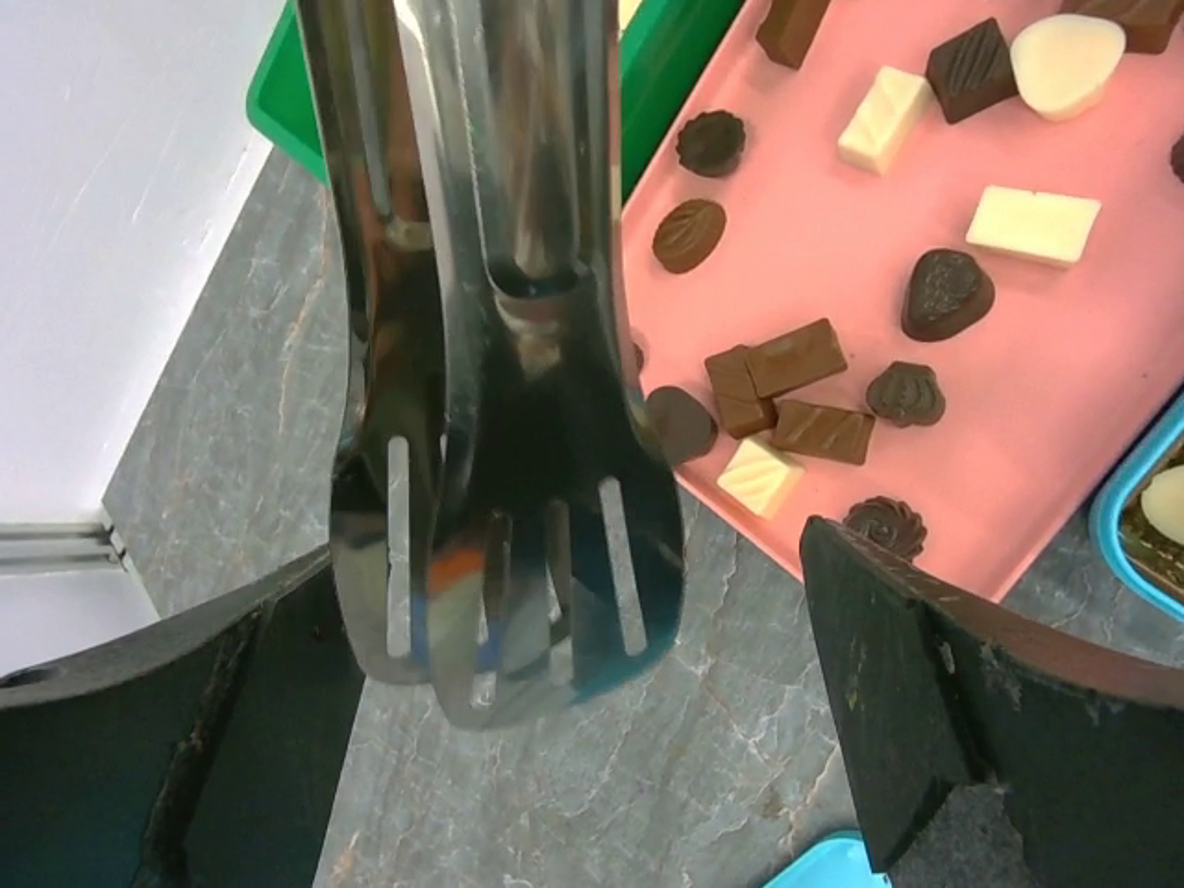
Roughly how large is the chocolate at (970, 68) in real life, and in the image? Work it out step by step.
Real size: about 2.8 cm
Edges: (956, 37), (987, 106)
Apparent size = sqrt((987 - 956)^2 + (106 - 37)^2) = 76 px
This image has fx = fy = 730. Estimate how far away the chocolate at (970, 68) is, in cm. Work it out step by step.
Depth = focal length * real size / apparent size = 730 * 2.8 / 76 = 26.9 cm
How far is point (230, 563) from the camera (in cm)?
50.1
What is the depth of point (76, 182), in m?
0.468
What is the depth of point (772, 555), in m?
0.287
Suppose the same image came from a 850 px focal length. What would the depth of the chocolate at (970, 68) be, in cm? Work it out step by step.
Depth = focal length * real size / apparent size = 850 * 2.8 / 76 = 31.3 cm
